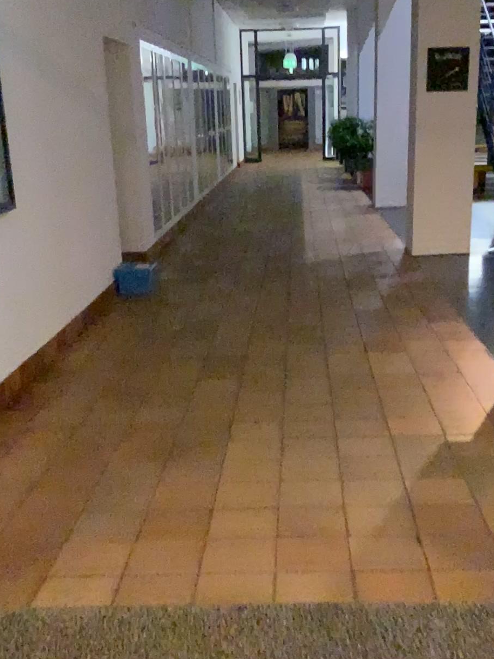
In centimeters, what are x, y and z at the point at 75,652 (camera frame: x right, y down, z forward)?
(-48, 90, 240)

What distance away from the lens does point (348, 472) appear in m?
3.52

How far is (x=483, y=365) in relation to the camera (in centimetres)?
484

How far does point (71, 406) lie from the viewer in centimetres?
447

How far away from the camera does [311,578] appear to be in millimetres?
2718

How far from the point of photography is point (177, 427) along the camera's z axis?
411 cm

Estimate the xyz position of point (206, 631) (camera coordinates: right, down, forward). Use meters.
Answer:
(-0.12, 0.87, 2.46)

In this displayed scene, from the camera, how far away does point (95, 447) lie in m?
3.90

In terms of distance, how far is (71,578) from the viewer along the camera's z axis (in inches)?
110

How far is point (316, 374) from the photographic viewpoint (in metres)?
4.83

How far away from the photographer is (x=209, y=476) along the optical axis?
11.6 ft
